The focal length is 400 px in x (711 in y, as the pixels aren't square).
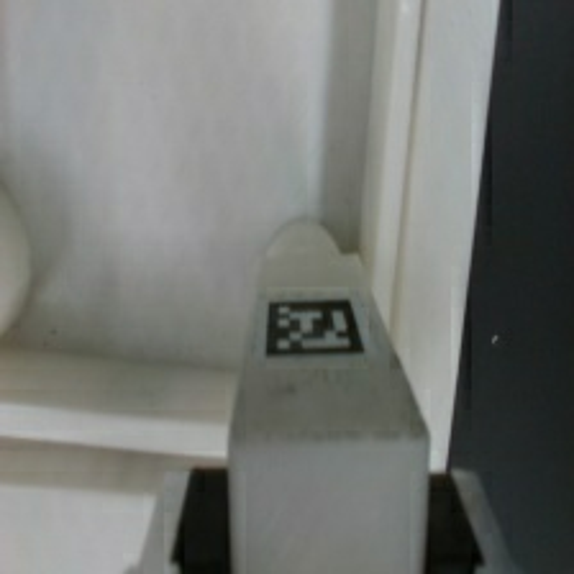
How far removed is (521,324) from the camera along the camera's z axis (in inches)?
6.20

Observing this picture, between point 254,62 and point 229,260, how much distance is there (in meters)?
0.039

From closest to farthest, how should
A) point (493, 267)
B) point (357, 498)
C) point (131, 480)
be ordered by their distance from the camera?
point (357, 498) → point (131, 480) → point (493, 267)

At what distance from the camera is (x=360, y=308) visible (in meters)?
0.088

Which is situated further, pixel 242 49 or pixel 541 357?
pixel 541 357

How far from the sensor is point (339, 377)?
0.229 feet

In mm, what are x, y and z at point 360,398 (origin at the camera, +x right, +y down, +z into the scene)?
(11, 11, 66)

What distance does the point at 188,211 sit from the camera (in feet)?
0.460

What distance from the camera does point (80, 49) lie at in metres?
0.131

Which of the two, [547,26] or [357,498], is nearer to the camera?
[357,498]

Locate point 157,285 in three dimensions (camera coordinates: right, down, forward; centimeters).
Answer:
(-4.7, 0.1, 14.4)

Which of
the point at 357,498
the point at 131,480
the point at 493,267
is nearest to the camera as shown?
the point at 357,498

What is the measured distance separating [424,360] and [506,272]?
0.166 feet

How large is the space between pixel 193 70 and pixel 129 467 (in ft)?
0.248

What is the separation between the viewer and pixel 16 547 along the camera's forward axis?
0.134 m

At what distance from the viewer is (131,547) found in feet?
0.441

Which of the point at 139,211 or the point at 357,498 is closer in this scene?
the point at 357,498

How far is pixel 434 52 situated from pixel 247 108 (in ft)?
0.194

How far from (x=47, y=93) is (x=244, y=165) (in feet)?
0.213

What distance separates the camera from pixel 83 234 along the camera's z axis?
0.140 metres

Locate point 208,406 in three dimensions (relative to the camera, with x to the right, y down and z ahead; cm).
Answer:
(-2.7, 2.3, 13.4)

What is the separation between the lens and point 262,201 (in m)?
0.141
